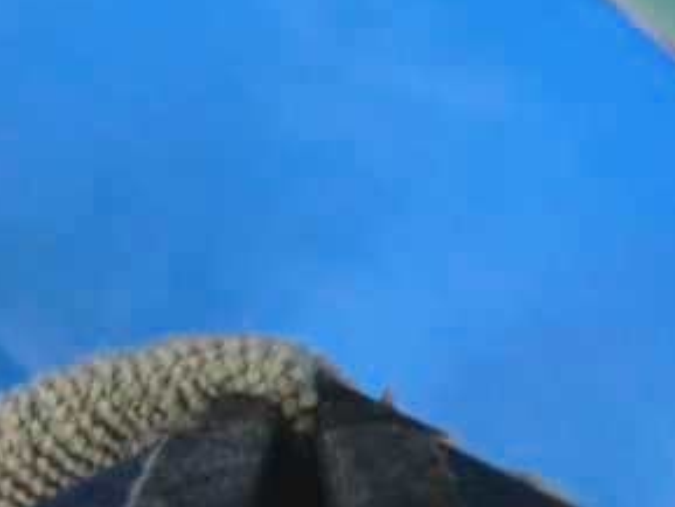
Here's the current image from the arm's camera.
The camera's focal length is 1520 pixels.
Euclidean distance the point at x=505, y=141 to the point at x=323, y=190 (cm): 4
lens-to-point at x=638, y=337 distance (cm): 33
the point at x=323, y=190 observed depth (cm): 33
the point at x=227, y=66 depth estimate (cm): 34
